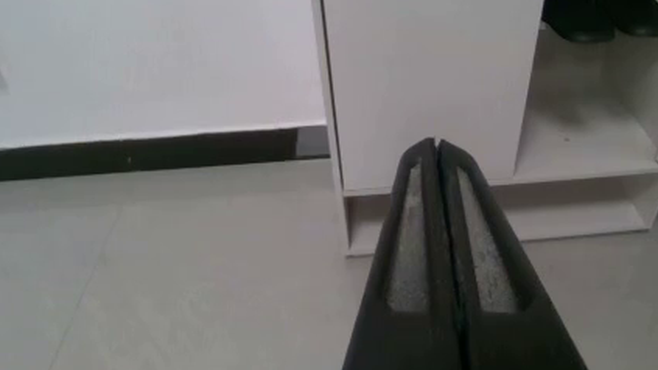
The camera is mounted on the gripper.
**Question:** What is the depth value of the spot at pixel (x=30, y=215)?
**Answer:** ~82.7 cm

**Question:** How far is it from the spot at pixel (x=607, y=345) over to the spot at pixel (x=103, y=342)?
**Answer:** ~59.4 cm

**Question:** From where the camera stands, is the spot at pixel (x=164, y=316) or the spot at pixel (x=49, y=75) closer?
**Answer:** The spot at pixel (x=164, y=316)

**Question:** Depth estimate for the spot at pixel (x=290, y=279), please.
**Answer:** ~68.4 cm

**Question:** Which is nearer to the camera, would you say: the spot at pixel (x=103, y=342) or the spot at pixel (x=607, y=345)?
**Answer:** The spot at pixel (x=607, y=345)

